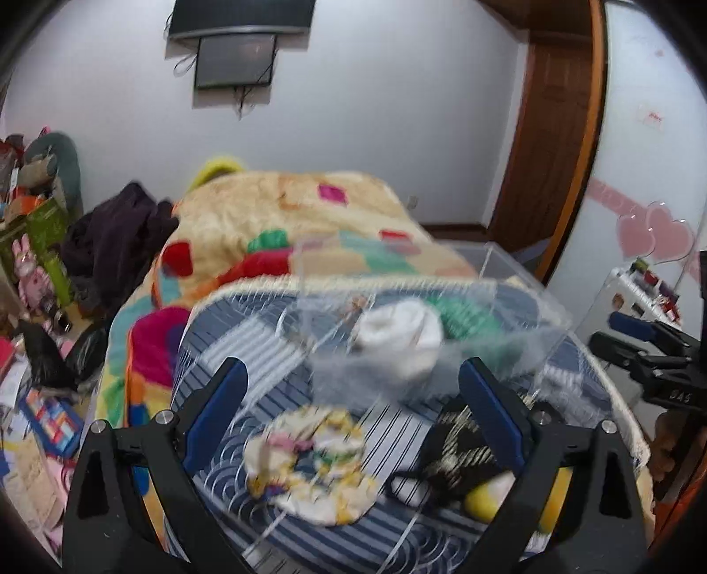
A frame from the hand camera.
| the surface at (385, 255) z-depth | 0.311 m |
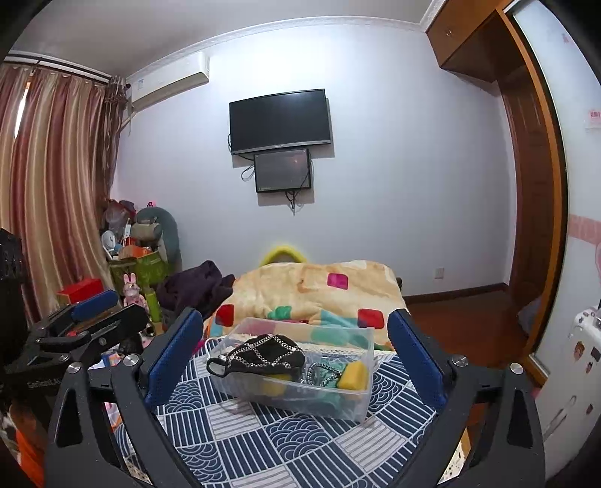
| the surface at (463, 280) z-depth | 1.625 m |
